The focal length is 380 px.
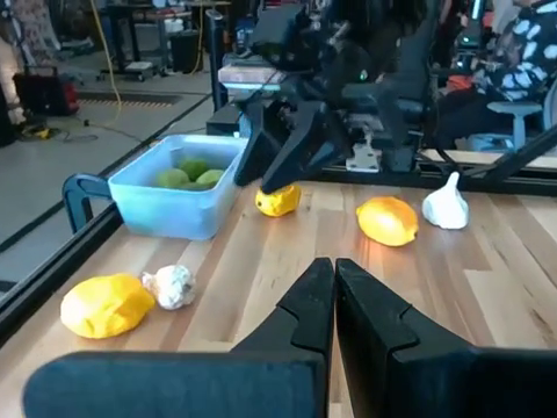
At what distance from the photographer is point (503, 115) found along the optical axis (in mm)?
1882

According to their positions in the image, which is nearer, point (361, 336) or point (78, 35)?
point (361, 336)

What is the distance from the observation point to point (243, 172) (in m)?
0.328

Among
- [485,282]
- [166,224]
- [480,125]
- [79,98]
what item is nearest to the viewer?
[485,282]

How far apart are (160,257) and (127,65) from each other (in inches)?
223.88

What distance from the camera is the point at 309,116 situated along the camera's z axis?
29.1 centimetres

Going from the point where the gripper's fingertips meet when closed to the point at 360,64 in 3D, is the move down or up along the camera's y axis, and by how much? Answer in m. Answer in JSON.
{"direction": "up", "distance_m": 0.144}

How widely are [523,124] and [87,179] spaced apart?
201.7 cm

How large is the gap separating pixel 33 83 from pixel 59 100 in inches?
10.24

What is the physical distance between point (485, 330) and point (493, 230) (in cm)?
18.8

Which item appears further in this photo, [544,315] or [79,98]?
[79,98]

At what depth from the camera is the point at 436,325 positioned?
2.54 inches

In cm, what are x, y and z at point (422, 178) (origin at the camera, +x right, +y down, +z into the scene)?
(22.2, -4.7, 56.6)

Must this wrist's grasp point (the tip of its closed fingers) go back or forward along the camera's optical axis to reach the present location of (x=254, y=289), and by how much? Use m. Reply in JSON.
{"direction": "forward", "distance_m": 0.265}

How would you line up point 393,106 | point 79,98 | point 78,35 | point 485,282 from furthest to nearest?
1. point 78,35
2. point 79,98
3. point 485,282
4. point 393,106

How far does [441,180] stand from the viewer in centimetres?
56.0

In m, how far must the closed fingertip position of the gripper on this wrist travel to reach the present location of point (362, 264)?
0.311

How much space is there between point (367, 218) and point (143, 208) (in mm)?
259

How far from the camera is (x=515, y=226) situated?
47.3 cm

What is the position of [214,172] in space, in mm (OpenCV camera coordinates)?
(-87, -50, 523)

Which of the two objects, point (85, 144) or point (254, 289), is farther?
point (85, 144)

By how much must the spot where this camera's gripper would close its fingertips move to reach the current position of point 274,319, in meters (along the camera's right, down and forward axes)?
(-0.018, 0.000, -0.041)

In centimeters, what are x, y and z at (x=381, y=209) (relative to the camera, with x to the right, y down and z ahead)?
(11.9, 0.1, 43.1)

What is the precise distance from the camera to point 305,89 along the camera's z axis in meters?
0.312

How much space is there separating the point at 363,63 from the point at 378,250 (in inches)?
8.19

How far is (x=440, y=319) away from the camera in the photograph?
334mm

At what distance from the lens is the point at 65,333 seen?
32.8cm
